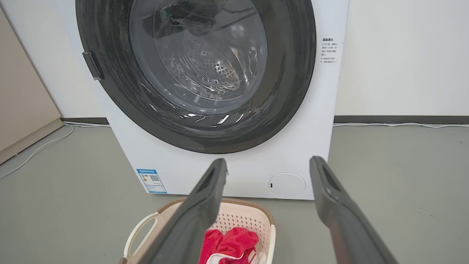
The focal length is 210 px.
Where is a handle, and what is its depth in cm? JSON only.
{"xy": [153, 216], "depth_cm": 50.9}
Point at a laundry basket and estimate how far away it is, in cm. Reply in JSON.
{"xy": [241, 214], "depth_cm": 54.6}
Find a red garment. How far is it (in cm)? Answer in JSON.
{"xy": [226, 249], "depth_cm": 48.1}
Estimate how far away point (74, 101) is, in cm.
129.3
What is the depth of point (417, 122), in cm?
109.1
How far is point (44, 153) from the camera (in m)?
1.129
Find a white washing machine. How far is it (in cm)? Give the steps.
Position in the image: (213, 49)
Opposite edges: (92, 87), (336, 87)
Apparent size = 336 - 92 = 244 px
Real size ≈ 61.5 cm
Distance = focal length · real size / apparent size = 210 · 61.5 / 244 = 52.9 cm
